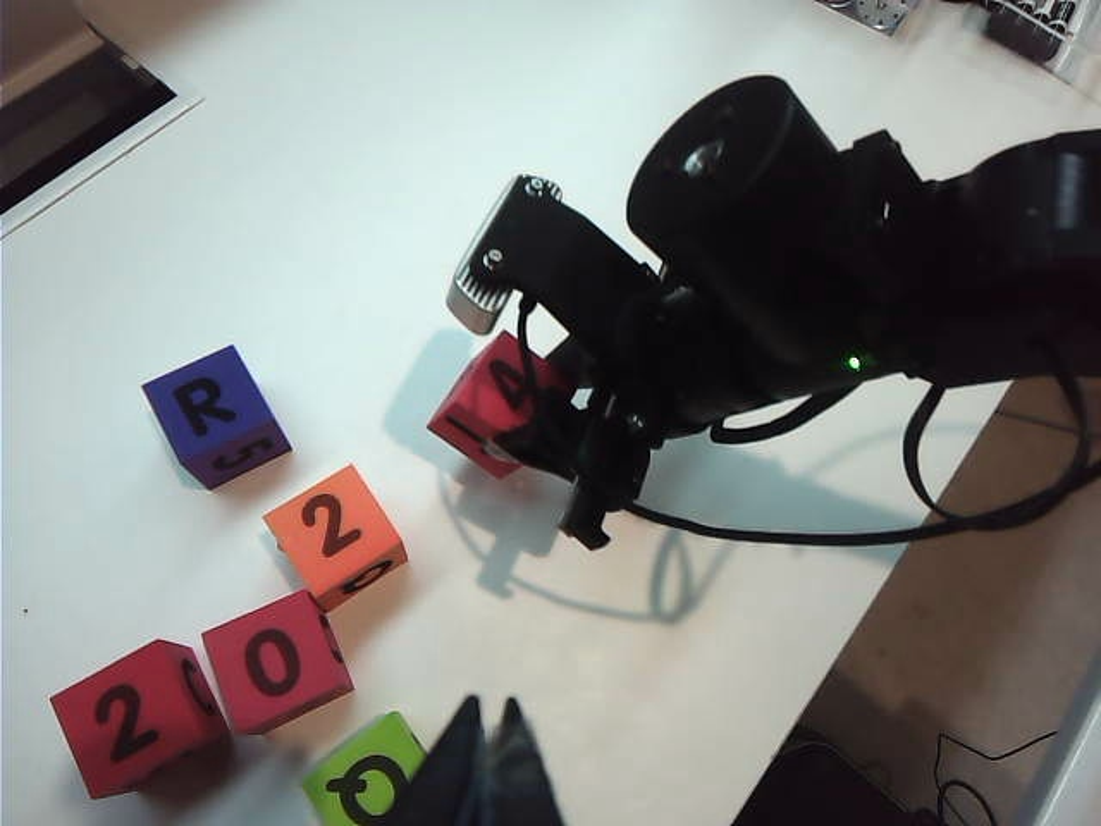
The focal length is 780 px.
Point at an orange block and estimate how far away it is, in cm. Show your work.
Pixel: (334, 532)
Opposite edges: (308, 491), (367, 584)
Span in pixels = sqrt((367 - 308)**2 + (584 - 491)**2) = 110 px
Real span ~ 5.9 cm
Distance = focal length * real span / span in pixels = 780 * 5.9 / 110 = 41.8 cm
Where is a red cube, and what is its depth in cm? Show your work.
Pixel: (143, 713)
Opposite edges: (112, 664), (162, 764)
Span in pixels = sqrt((162 - 112)**2 + (764 - 664)**2) = 112 px
Real span ~ 5.1 cm
Distance = focal length * real span / span in pixels = 780 * 5.1 / 112 = 35.5 cm
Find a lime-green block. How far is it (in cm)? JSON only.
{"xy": [353, 787], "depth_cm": 35.6}
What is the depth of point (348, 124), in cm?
54.9
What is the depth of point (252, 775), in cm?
39.7
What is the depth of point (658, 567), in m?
0.463
